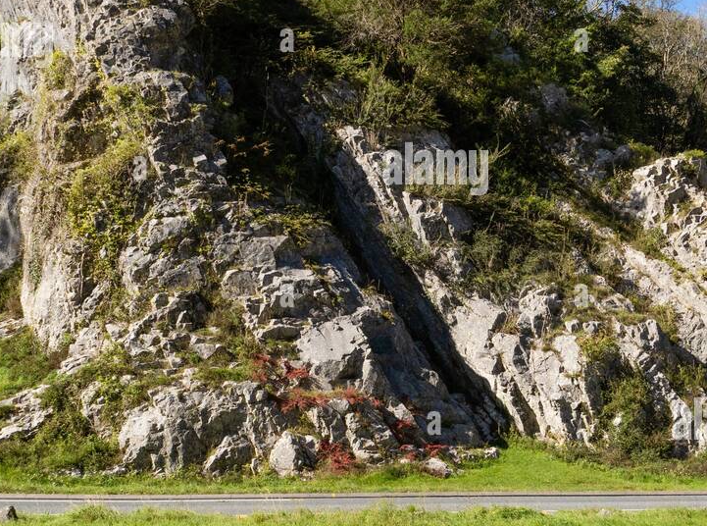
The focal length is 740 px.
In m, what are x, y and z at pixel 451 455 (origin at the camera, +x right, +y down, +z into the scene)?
(3.55, 6.84, 26.54)

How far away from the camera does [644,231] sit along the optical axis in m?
34.0

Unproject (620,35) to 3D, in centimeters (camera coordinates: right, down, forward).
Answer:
(1682, -1433, 4424)

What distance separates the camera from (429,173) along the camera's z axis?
3324 cm

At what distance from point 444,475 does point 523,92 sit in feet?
69.4

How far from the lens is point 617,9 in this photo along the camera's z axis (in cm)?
4809

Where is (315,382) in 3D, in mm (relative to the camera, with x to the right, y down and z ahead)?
(-1277, 4167, 26654)

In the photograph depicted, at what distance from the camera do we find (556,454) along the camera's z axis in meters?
27.3

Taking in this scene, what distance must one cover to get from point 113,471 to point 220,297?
694 cm

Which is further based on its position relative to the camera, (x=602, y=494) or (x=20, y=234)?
(x=20, y=234)

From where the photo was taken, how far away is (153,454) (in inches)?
962

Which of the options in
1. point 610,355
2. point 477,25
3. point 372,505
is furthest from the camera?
point 477,25

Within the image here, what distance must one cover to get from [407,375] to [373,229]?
24.1 ft

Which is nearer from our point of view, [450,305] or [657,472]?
[657,472]

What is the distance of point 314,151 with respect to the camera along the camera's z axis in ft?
113

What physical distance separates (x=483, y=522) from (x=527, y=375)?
39.6ft

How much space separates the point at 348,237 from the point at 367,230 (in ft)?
3.29

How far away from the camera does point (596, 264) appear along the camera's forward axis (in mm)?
32632

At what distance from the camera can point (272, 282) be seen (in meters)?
28.4

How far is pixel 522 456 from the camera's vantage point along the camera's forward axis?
2719cm

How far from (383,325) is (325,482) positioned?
22.9 feet

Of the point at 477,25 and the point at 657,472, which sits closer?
the point at 657,472

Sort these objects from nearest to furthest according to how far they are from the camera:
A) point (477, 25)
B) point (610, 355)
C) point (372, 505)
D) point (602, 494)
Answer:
point (372, 505), point (602, 494), point (610, 355), point (477, 25)
